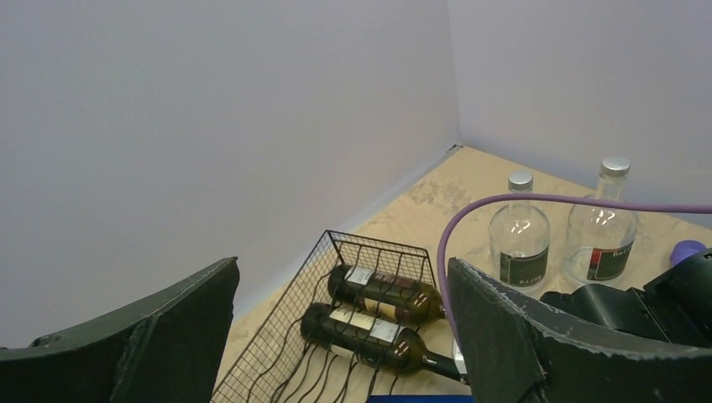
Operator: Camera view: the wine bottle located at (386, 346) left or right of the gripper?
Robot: right
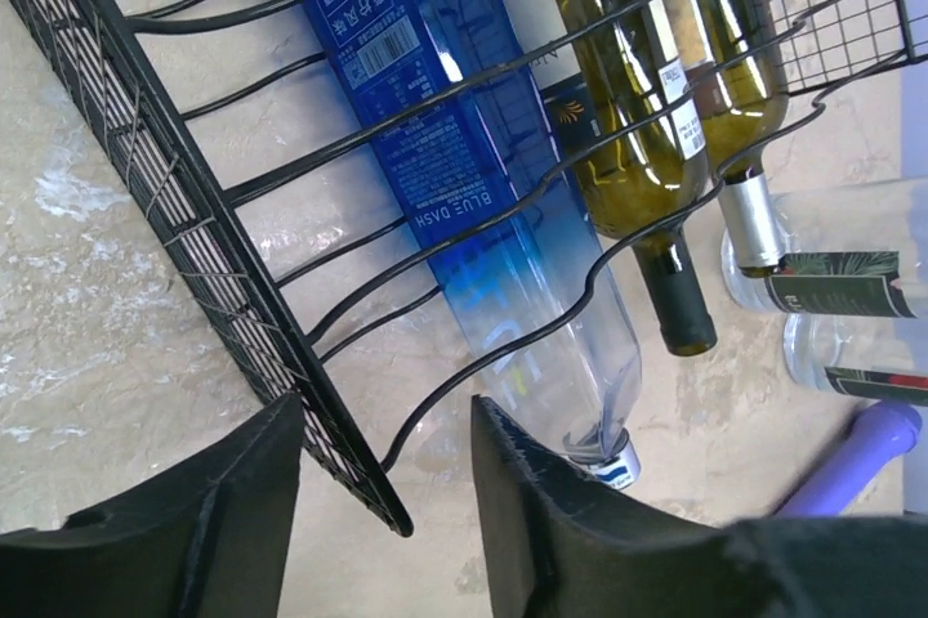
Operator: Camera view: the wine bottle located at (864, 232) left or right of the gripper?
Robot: right
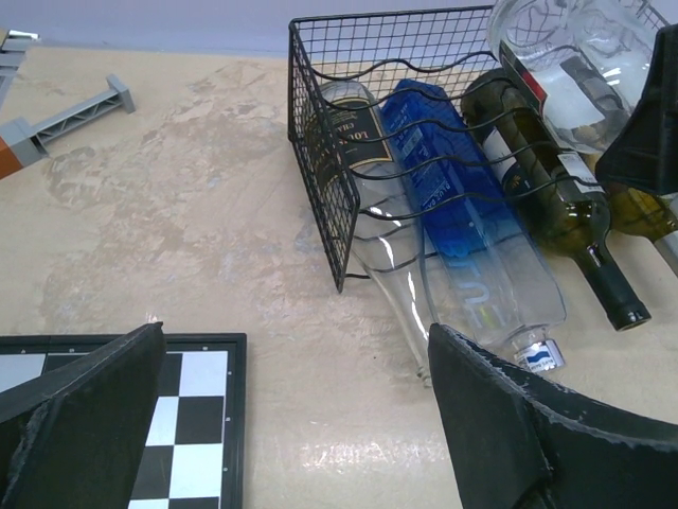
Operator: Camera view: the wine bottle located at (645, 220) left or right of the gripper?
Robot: right
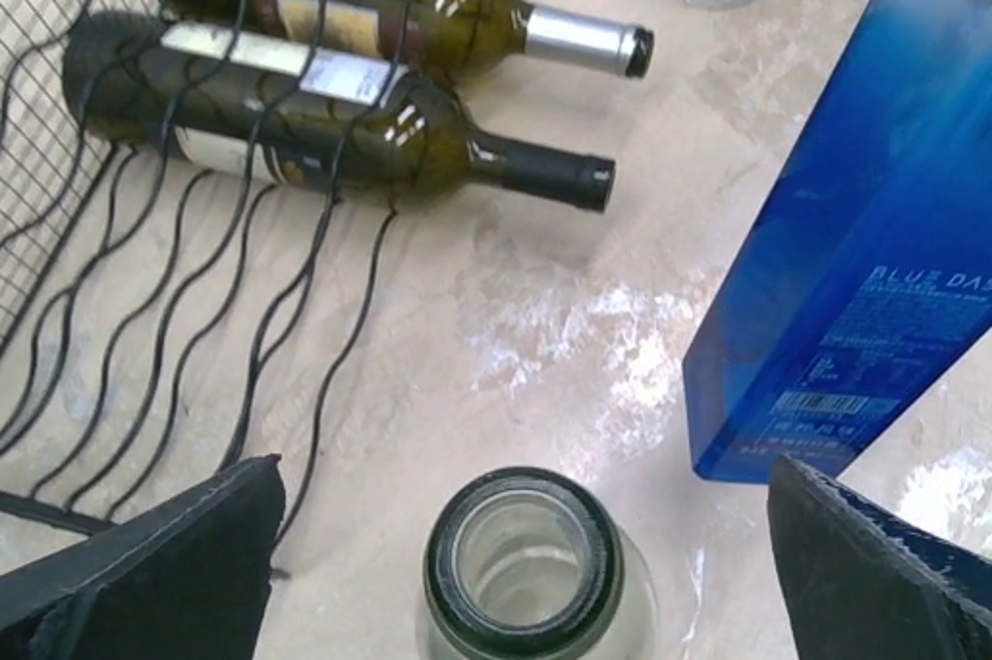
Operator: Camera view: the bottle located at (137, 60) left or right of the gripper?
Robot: left
